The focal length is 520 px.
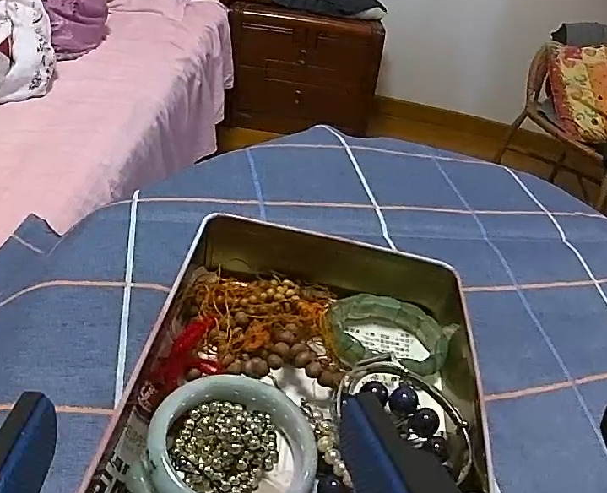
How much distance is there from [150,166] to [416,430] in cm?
74.8

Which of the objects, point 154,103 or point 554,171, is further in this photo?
point 554,171

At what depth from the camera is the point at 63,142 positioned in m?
0.723

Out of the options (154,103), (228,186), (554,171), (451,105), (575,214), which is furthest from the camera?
(451,105)

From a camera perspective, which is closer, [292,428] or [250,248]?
[292,428]

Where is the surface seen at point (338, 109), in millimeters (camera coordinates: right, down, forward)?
(138, -488, 1827)

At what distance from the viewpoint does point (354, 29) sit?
5.467ft

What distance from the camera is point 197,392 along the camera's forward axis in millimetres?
215

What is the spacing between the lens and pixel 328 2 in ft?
5.664

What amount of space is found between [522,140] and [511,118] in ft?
0.650

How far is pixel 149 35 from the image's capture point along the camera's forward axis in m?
1.263

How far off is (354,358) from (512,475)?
0.355ft

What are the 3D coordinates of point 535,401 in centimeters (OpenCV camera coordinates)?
(14.4, 8.9, 28.3)

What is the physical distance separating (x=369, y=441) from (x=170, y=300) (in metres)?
0.143

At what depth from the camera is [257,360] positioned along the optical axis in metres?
0.243

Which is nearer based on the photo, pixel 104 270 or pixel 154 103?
pixel 104 270

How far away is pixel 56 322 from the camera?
0.252 m

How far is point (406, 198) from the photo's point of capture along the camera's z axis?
425 millimetres

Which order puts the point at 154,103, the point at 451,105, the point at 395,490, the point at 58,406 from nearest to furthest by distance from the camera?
the point at 395,490
the point at 58,406
the point at 154,103
the point at 451,105

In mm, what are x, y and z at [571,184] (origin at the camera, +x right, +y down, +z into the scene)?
(977, -224, 1694)

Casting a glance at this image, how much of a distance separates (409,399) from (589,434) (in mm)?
141

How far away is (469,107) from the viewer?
88.86 inches

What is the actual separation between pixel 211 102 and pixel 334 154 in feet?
3.302
